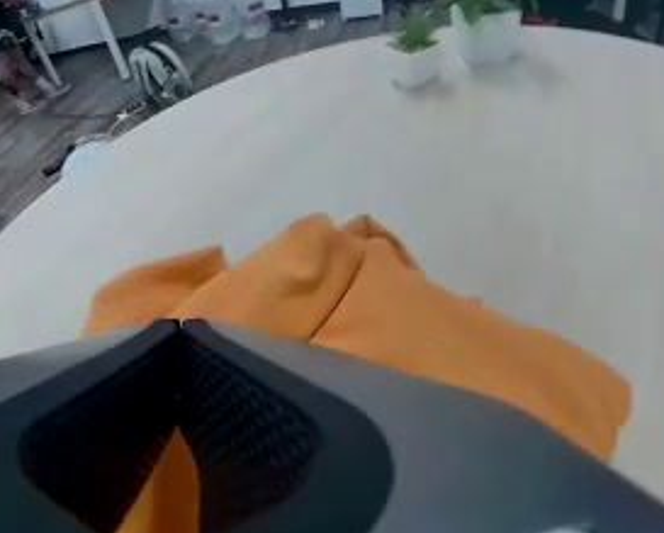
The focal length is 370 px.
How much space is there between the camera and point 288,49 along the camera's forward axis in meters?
2.155

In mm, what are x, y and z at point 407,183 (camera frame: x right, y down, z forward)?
(63, -65, 312)

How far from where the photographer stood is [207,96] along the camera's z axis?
1.463 feet

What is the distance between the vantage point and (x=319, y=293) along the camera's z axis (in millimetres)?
224

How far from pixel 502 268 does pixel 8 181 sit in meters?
2.393

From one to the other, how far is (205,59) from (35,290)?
2580 mm

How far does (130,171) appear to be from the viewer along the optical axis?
0.353 meters

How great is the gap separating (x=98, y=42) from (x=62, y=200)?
393.7 cm

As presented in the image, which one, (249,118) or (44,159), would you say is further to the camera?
(44,159)

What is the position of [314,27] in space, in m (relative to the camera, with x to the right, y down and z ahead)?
(-0.017, -1.668, 2.330)

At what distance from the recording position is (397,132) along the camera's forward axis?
1.164 ft

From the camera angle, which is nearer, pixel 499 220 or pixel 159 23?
pixel 499 220

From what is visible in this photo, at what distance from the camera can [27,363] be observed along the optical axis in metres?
0.071

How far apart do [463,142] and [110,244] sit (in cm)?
33.1

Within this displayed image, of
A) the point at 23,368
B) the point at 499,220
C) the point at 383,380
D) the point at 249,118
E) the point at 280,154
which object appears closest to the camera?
the point at 23,368

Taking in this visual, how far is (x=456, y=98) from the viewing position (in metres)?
0.379

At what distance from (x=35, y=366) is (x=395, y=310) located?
182mm

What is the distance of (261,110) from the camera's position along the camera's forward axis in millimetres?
405

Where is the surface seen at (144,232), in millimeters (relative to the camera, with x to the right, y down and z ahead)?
(-160, -23, 296)

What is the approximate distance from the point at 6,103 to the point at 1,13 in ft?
3.663

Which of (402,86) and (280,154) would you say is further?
(402,86)

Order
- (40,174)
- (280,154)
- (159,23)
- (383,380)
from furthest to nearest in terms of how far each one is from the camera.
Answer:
(159,23), (40,174), (280,154), (383,380)

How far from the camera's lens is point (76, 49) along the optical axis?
291.8 cm
